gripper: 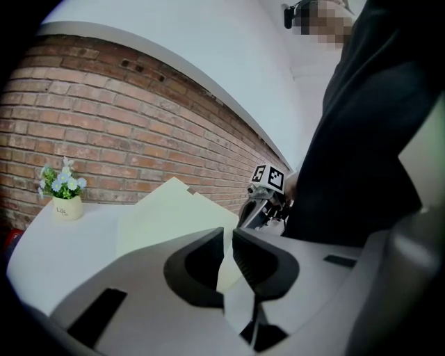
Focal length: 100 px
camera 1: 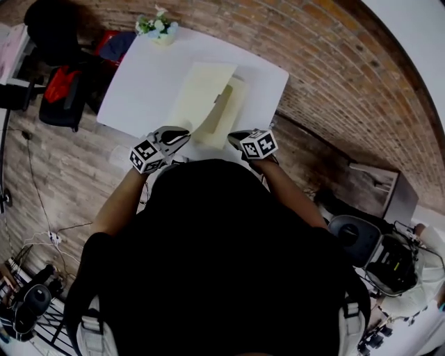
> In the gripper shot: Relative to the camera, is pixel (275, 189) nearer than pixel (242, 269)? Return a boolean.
False
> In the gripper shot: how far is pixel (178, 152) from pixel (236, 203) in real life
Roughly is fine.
776 millimeters
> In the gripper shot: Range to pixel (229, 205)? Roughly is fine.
1015 millimeters
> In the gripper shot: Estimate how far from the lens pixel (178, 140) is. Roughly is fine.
516 millimeters
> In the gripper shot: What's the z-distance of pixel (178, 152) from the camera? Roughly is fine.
532 millimeters
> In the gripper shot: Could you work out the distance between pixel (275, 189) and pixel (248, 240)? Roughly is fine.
200 millimeters
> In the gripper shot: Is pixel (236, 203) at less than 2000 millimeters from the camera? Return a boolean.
True
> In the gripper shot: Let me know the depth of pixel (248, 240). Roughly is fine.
83 millimeters
